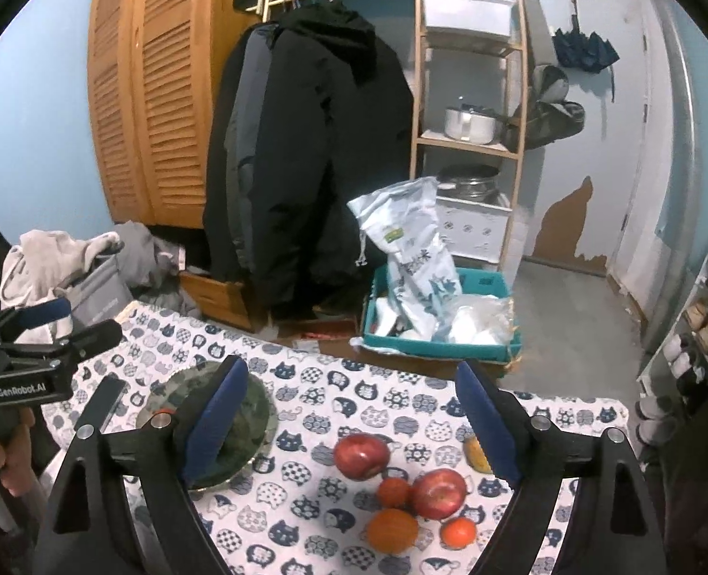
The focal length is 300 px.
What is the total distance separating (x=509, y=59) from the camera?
649mm

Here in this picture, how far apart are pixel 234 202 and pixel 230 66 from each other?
14.41 inches

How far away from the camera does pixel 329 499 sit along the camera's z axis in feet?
1.045

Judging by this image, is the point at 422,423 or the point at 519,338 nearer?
the point at 422,423

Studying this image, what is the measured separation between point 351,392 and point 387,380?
64mm

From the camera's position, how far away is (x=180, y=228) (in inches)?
40.50

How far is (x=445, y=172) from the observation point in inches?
33.92

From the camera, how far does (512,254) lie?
3.541 ft

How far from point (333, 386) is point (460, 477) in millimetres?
244

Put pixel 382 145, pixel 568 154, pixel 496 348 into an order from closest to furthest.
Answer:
pixel 496 348 < pixel 382 145 < pixel 568 154

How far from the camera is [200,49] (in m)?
0.504

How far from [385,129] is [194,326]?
65.7 centimetres

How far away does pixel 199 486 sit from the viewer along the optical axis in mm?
305

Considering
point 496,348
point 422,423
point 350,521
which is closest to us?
point 350,521

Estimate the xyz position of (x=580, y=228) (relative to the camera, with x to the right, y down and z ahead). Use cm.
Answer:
(129.7, -33.0, 131.2)

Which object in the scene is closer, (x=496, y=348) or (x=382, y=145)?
(x=496, y=348)

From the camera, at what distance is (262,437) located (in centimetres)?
37.9

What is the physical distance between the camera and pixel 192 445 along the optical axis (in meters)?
0.066

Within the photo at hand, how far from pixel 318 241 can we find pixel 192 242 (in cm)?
65.1

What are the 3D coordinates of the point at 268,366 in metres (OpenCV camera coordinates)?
(-0.154, 0.142, 0.506)

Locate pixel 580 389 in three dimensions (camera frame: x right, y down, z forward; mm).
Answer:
(834, 381, 806)

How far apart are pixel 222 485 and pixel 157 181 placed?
93.1cm

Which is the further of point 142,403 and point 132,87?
point 132,87
